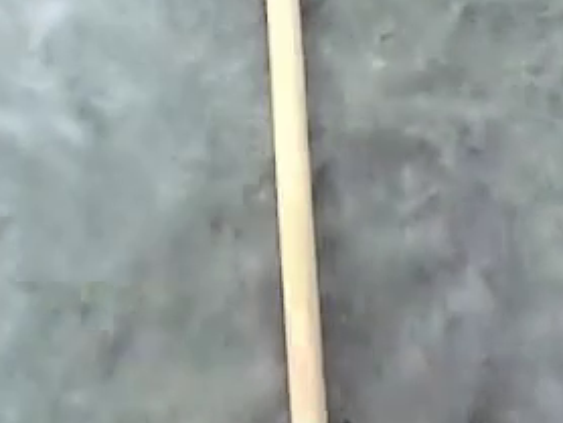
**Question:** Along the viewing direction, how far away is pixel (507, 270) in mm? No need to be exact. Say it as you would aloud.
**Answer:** one hundred fifty-six millimetres

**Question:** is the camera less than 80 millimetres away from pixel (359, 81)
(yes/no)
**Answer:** no

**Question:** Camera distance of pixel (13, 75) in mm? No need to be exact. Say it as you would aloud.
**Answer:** one hundred eighty-nine millimetres

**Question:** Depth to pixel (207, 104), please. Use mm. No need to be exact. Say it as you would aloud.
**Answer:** one hundred seventy-seven millimetres

